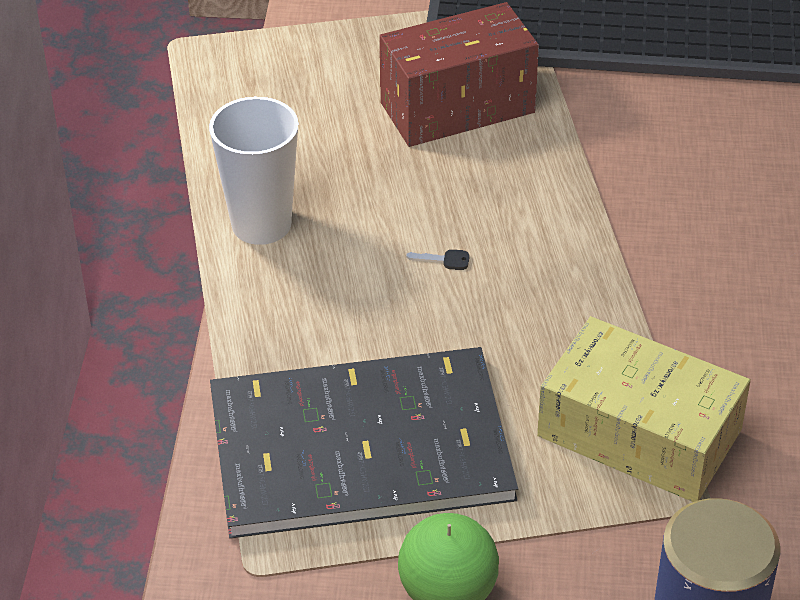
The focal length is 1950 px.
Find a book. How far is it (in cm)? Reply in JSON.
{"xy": [360, 442], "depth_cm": 142.3}
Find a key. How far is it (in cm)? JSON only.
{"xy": [448, 259], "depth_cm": 157.3}
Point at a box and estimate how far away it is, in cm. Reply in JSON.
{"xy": [458, 73], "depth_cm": 164.0}
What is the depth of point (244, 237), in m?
1.590
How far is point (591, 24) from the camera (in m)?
1.770
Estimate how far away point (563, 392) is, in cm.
139.9
